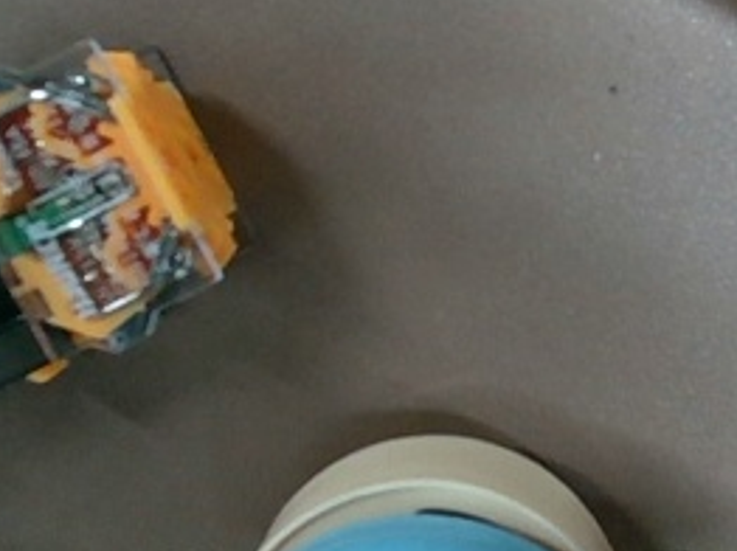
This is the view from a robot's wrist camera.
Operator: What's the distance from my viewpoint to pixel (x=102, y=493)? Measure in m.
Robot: Approx. 0.171 meters.
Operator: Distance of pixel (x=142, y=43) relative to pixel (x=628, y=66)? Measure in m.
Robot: Approx. 0.068 meters.
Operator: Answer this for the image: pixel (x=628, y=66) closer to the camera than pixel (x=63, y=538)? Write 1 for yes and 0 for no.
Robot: 1
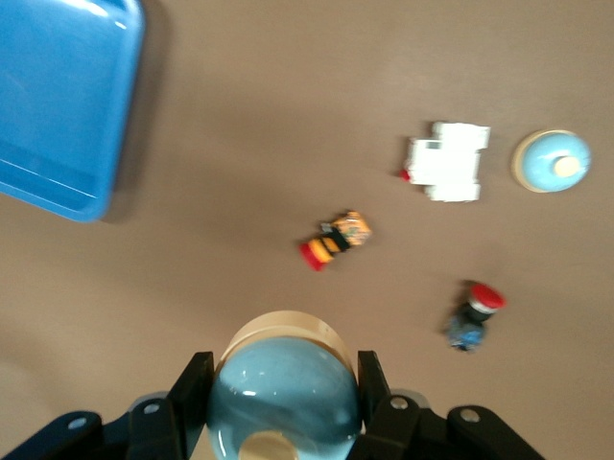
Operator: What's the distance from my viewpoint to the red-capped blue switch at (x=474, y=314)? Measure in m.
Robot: Approx. 0.420 meters.
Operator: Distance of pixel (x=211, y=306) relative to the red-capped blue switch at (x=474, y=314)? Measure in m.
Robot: Approx. 0.324 meters.
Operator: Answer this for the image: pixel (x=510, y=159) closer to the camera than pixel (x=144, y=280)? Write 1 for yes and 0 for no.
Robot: 1
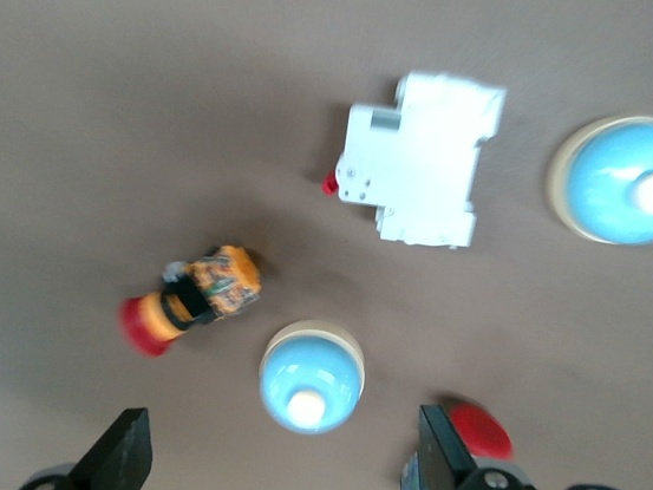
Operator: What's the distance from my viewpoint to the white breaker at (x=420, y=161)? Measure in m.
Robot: Approx. 0.212 meters.
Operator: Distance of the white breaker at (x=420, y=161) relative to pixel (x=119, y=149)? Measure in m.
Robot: Approx. 0.167 meters.
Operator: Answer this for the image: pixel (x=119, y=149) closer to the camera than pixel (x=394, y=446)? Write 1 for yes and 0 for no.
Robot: 1
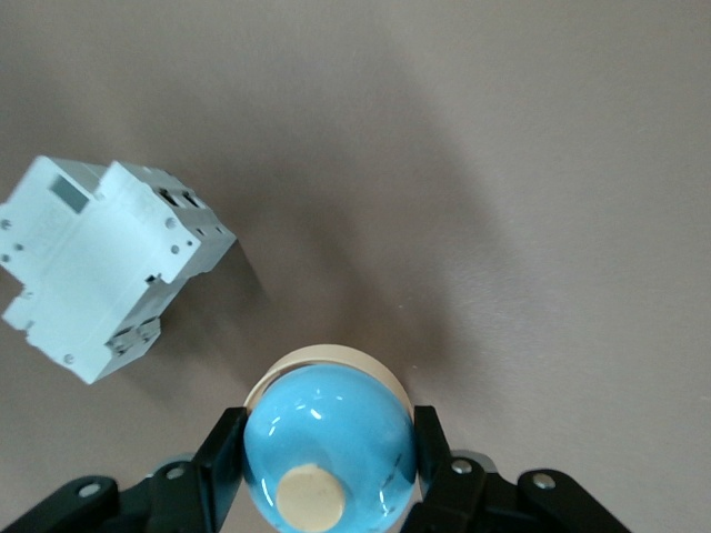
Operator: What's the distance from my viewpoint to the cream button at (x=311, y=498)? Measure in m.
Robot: Approx. 0.117 meters.
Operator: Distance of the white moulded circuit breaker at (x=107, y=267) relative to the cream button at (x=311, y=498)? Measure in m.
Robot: Approx. 0.108 meters.
